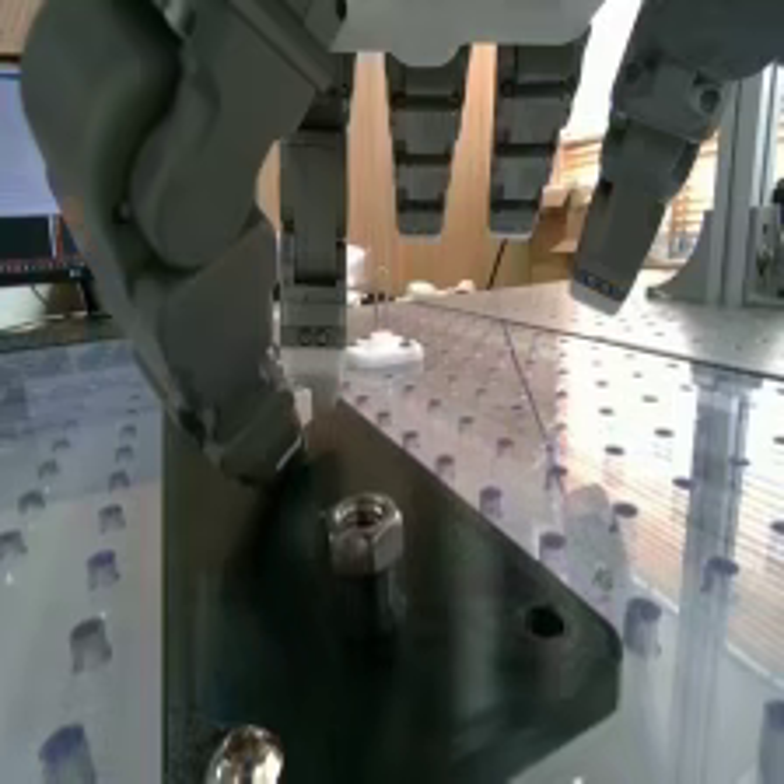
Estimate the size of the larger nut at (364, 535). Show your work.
Actual size ≈ 1.2 cm
Edge pixels: (330, 535), (400, 535)
Size in the image = 400 - 330 = 70 px
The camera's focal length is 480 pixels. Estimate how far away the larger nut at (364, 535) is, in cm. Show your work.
Depth = focal length × actual size / size in the image = 480 × 1.2 / 70 = 8.2 cm
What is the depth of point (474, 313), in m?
0.428
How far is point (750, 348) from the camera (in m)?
0.262
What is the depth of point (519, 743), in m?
0.064
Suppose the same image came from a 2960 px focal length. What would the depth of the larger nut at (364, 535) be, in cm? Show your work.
Depth = focal length × actual size / size in the image = 2960 × 1.2 / 70 = 50.7 cm
